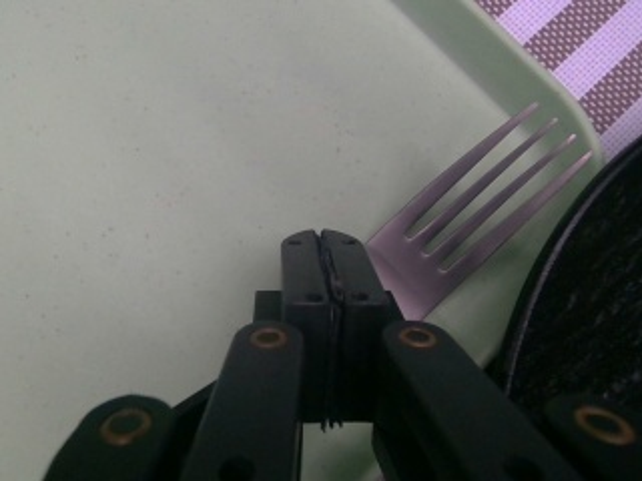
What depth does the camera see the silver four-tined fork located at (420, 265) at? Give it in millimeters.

~119 mm

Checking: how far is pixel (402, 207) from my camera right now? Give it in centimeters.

~12.1 cm

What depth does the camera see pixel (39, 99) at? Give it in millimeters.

~113 mm

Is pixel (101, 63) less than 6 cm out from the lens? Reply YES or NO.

NO

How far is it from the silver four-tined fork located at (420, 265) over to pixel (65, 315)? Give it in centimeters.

~9.3 cm

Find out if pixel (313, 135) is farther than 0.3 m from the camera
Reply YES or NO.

NO

